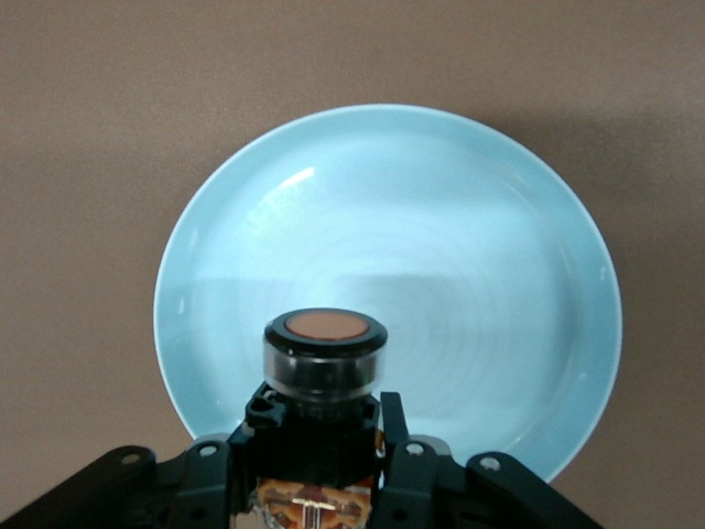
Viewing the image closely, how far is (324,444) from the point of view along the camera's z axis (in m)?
0.112

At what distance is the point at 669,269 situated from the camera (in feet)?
0.563

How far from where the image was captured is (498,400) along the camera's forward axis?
0.606ft

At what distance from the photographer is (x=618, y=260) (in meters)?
0.172

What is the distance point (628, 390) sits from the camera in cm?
18.6

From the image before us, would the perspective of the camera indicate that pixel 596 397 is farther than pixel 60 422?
No

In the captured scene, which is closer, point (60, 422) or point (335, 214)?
point (335, 214)

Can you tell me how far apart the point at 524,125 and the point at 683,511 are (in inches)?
7.67

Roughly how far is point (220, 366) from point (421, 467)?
0.365ft

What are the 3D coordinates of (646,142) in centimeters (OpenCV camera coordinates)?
(11.0, -4.8, 16.0)

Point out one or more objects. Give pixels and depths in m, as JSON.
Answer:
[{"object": "orange switch", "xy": [325, 353], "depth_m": 0.114}, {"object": "plate", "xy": [441, 243], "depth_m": 0.168}]

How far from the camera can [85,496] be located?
9.6 cm

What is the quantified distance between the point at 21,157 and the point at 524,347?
0.228m

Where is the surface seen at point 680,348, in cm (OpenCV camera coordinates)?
(13.8, 3.4, 18.0)

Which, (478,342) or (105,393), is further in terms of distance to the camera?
(105,393)

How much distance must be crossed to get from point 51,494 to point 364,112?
0.140m

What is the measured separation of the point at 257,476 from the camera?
12.4 centimetres

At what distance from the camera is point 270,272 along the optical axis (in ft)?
0.583
